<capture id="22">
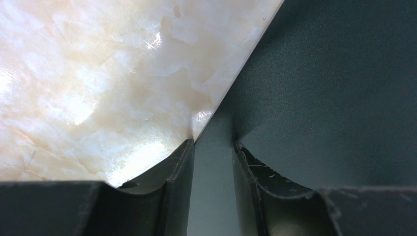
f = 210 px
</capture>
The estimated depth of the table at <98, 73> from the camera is 117 mm.
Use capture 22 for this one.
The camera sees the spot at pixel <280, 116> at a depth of 141 mm.
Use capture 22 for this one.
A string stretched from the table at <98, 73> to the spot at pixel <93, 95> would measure 15 mm.
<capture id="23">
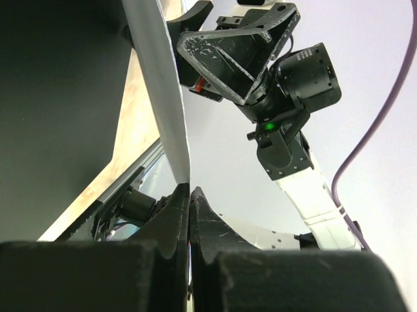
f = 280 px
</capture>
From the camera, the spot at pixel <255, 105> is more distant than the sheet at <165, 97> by 237 mm.
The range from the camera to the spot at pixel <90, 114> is 276 mm.
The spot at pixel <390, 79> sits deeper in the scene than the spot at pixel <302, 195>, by 242 mm.
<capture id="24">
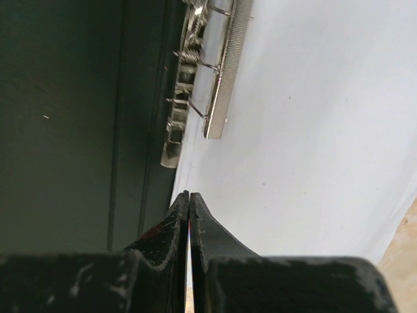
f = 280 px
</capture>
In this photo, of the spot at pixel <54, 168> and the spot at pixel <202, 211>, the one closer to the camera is the spot at pixel <202, 211>.
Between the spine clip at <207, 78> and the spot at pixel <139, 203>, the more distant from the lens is the spot at pixel <139, 203>.
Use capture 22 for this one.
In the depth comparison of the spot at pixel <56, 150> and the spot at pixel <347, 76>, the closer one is the spot at pixel <347, 76>.
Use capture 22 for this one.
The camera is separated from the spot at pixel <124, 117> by 135 mm.
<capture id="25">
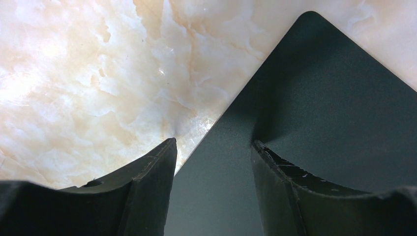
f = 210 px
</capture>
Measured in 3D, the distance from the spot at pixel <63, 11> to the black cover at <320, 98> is 157 mm.
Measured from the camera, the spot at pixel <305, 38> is 113 mm away.
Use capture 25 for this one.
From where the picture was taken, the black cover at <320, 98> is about 130 mm away.
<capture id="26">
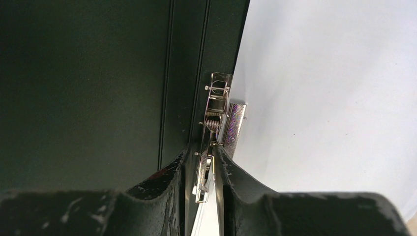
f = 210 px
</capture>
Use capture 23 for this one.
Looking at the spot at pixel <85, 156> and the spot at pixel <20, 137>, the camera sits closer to the spot at pixel <20, 137>.
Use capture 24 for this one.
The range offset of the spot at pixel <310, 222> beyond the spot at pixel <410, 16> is 57 mm.
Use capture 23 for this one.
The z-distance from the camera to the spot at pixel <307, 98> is 349 mm.
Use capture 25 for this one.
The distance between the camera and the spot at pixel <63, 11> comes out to 116 mm.
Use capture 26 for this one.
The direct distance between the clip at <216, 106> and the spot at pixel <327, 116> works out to 84 mm.
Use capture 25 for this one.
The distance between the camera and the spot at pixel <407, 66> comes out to 116 mm.
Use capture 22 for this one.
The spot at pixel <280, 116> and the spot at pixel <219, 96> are 44 mm apart.
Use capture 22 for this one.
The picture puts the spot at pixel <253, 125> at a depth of 144 mm.
